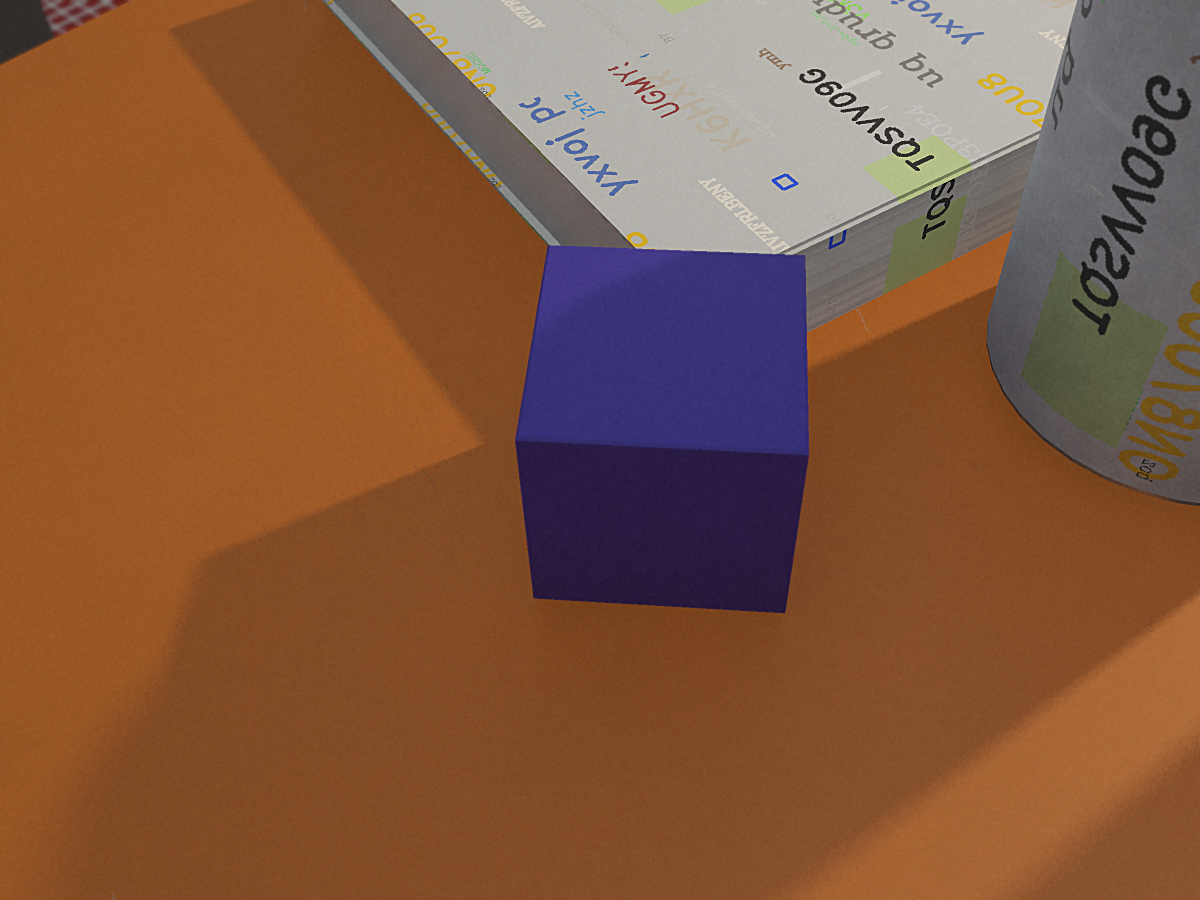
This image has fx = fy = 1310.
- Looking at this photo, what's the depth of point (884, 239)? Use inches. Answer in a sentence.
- It's 10.4 inches away.
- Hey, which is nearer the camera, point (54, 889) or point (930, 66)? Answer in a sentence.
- It looks like point (54, 889) is nearer.
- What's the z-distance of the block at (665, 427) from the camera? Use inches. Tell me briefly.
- About 7.8 inches.
